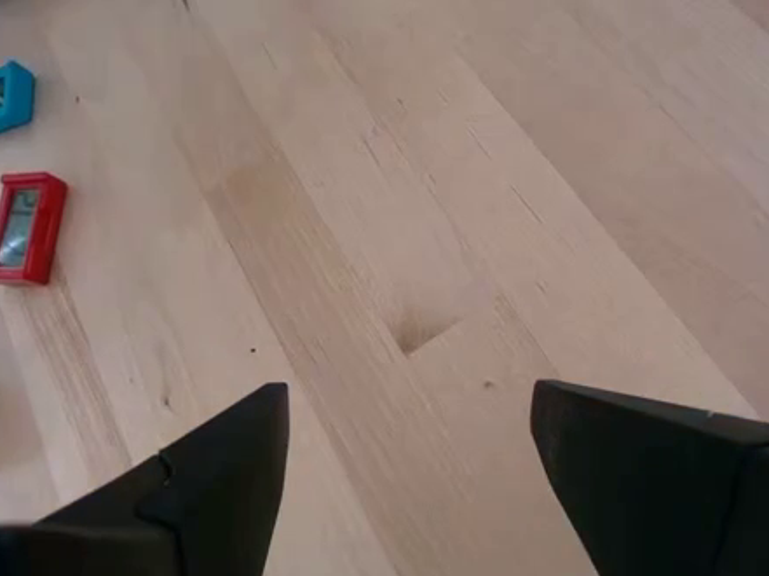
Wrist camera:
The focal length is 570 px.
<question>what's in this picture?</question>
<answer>a light wooden surface with a small red device with a screen and part of a blue object at the left, and two black gripper fingers at the bottom.</answer>
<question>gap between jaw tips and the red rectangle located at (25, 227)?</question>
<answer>11.7 inches</answer>
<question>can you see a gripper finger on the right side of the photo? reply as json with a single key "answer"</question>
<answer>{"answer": "yes"}</answer>
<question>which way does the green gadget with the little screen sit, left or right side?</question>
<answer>the gadget with the little screen is red, not green, and it's on the left side.</answer>
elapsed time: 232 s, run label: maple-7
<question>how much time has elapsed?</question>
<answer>232 seconds</answer>
